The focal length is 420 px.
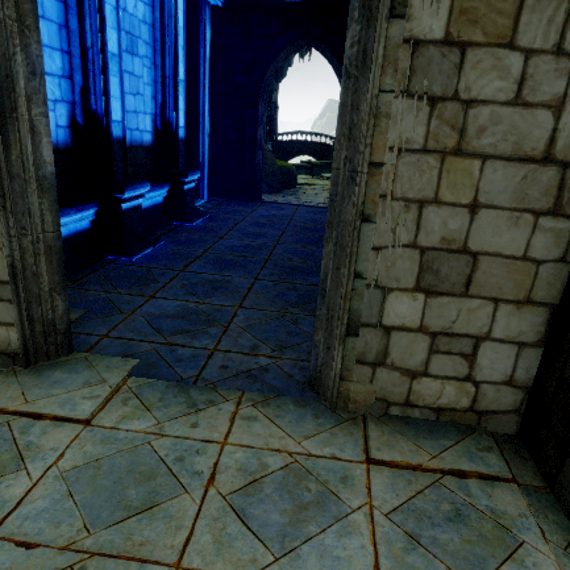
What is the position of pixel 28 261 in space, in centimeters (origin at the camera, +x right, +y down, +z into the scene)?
(-220, -20, 367)

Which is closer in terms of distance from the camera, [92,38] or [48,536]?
[48,536]

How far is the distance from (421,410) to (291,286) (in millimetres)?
3343

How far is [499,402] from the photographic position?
3.44 metres

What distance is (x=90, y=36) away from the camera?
638cm

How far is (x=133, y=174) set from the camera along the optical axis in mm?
8674

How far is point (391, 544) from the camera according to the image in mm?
2476

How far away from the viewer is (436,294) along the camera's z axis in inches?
126

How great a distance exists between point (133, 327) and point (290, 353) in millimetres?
1830

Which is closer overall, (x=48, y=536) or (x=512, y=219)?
(x=48, y=536)

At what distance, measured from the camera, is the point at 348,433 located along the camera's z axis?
339 centimetres

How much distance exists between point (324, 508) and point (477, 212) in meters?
2.27

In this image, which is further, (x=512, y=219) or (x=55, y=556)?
(x=512, y=219)

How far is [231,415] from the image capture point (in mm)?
3508

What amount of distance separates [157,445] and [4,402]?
53.4 inches

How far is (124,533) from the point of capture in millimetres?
2434

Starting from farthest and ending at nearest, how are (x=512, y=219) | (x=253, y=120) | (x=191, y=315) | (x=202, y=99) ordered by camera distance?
(x=253, y=120) > (x=202, y=99) > (x=191, y=315) > (x=512, y=219)

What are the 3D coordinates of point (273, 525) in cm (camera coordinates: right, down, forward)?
(-7, 146, 254)

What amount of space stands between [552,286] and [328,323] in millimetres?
1717

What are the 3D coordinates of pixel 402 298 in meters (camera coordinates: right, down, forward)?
(0.92, 0.10, 3.26)

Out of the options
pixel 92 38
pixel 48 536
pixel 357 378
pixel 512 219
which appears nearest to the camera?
pixel 48 536

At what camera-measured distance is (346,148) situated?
3112mm

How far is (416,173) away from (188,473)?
2.61m
